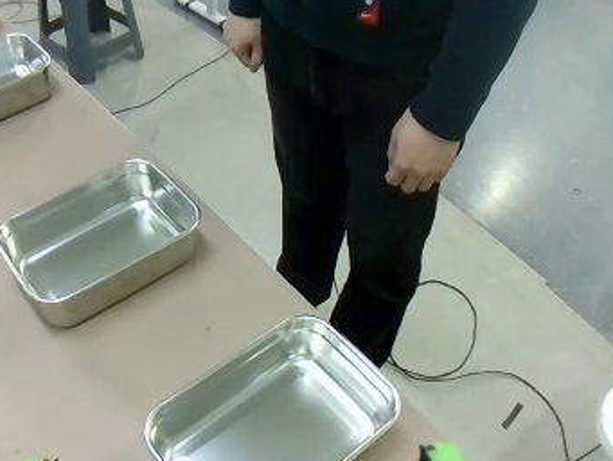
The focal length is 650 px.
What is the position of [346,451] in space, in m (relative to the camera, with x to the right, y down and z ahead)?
(0.037, 0.185, 0.528)

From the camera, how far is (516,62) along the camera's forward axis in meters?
2.724

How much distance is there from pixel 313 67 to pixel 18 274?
532 millimetres

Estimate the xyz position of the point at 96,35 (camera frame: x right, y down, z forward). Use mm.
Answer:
(-810, -790, 2406)

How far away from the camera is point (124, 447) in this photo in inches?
19.96

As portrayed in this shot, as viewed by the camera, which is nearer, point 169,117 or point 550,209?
point 550,209

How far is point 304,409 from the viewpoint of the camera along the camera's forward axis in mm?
551

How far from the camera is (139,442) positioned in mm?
512

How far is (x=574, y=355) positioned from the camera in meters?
1.696

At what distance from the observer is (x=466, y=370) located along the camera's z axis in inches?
64.26

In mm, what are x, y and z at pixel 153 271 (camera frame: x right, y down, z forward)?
(-146, 38, 608)

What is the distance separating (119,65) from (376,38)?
191.2 cm

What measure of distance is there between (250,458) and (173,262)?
21.1cm

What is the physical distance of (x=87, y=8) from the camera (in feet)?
7.564

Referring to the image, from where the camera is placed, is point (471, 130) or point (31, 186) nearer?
point (31, 186)

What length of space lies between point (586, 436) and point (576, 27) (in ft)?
7.499

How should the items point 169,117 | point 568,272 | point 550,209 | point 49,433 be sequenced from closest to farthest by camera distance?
1. point 49,433
2. point 568,272
3. point 550,209
4. point 169,117

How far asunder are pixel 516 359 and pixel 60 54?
1.990 m

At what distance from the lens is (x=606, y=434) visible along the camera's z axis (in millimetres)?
558

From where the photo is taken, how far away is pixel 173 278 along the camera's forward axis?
0.634 m

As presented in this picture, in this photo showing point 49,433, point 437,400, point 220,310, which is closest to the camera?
point 49,433

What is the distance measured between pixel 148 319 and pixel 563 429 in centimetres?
131.3

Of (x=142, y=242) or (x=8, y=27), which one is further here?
(x=8, y=27)
